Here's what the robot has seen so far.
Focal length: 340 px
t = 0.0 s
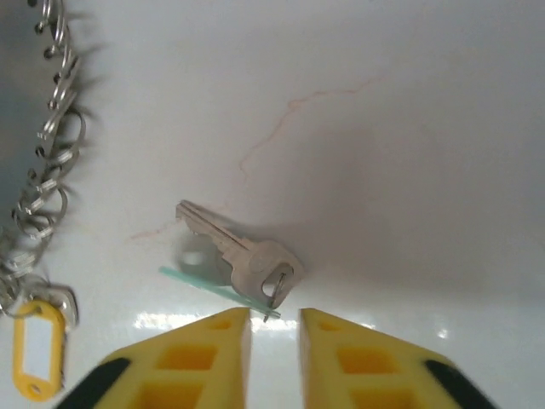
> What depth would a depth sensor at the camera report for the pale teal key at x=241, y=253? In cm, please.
13 centimetres
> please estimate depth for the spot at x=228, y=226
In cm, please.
13 centimetres
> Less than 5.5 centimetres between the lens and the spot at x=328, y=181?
no
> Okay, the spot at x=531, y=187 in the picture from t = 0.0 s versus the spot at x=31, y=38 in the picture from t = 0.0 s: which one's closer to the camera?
the spot at x=531, y=187 in the picture from t = 0.0 s
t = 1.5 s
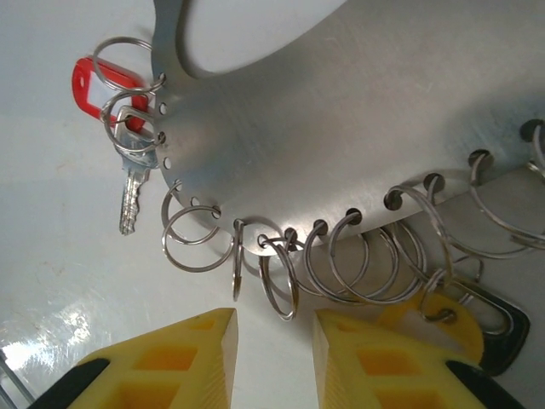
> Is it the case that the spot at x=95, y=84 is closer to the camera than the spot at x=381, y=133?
no
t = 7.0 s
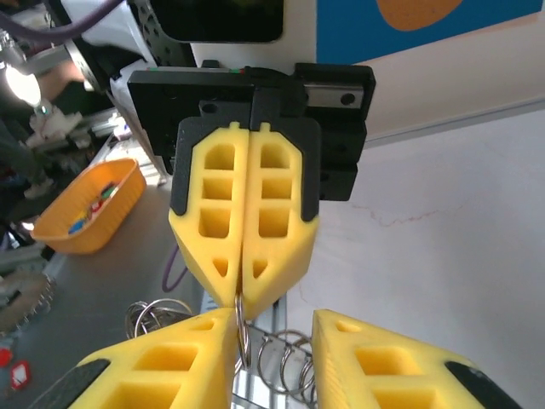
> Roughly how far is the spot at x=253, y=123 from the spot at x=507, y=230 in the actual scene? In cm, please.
45 centimetres
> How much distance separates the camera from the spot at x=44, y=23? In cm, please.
68 centimetres
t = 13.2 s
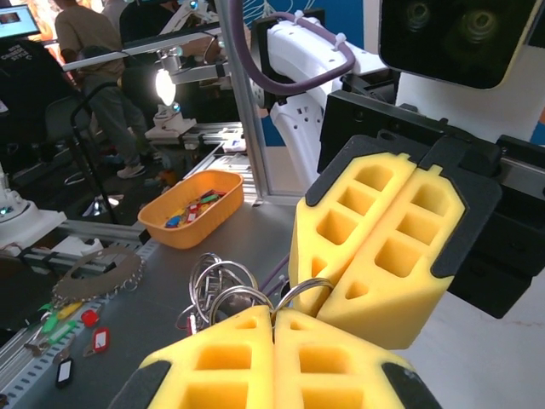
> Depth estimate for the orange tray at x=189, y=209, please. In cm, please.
83 centimetres
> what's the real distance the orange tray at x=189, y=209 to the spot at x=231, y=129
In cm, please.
52 centimetres
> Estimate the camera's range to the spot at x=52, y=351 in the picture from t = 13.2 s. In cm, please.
54 centimetres
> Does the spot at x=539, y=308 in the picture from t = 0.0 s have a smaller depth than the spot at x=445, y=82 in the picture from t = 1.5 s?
no
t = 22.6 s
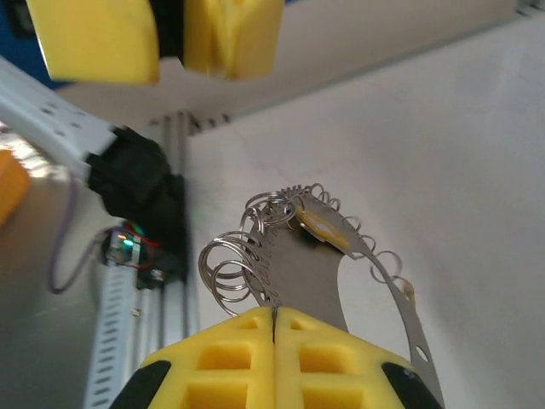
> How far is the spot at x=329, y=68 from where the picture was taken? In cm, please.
71 centimetres
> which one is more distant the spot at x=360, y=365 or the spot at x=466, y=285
the spot at x=466, y=285
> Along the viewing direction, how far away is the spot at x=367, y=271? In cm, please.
36 centimetres
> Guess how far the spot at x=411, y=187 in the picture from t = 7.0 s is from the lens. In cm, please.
54 centimetres
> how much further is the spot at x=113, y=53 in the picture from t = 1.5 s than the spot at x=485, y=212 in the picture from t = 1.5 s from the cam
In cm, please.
6 centimetres
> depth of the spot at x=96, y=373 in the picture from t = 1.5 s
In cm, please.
6 centimetres
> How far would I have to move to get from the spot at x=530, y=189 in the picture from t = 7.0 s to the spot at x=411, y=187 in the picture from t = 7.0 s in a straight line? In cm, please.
16 centimetres
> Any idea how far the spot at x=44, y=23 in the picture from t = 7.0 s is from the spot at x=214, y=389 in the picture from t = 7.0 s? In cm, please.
87 centimetres
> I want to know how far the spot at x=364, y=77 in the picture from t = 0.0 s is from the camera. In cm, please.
11 centimetres
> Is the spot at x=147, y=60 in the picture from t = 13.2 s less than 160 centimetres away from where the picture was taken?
yes
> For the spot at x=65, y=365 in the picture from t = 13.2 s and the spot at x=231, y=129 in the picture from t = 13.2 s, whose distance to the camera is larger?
the spot at x=231, y=129 in the picture from t = 13.2 s
